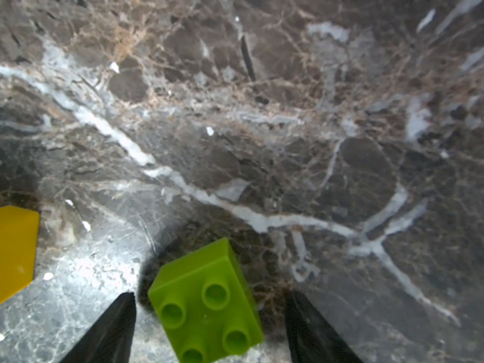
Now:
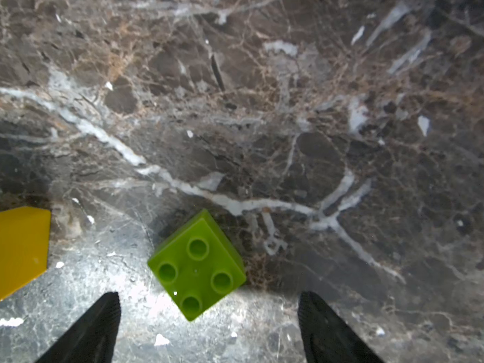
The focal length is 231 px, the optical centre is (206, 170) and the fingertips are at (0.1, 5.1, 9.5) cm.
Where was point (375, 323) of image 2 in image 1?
out of view
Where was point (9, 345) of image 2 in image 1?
out of view
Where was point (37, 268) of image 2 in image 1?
[22, 279]
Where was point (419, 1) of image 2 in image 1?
out of view
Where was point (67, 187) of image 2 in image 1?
[60, 187]
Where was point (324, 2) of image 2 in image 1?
out of view
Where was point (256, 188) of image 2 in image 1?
[287, 201]
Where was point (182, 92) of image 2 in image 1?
[203, 80]
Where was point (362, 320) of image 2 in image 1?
out of view
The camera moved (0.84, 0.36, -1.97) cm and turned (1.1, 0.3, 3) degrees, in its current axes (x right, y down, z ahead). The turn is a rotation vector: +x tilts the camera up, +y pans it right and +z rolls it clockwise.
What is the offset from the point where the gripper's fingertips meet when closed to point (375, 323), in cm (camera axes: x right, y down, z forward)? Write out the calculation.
Same point in image 1: out of view, so can't triangulate
Depth by eye ≈ 11.6 cm
Right of the camera ≈ 8.5 cm
Down from the camera ≈ 7.2 cm
From the fingertips = (right, down, depth) - fingertips = (8.5, 7.2, 11.6) - (0.1, 5.1, 9.5) = (8.4, 2.1, 2.1) cm
Between the fingers? no
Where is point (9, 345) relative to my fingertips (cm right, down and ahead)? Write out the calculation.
Same point in image 1: out of view, so can't triangulate
Depth by eye ≈ 12.9 cm
Right of the camera ≈ -11.1 cm
Down from the camera ≈ 9.1 cm
From the fingertips = (right, down, depth) - fingertips = (-11.1, 9.1, 12.9) - (0.1, 5.1, 9.5) = (-11.2, 4.0, 3.4) cm
Between the fingers? no
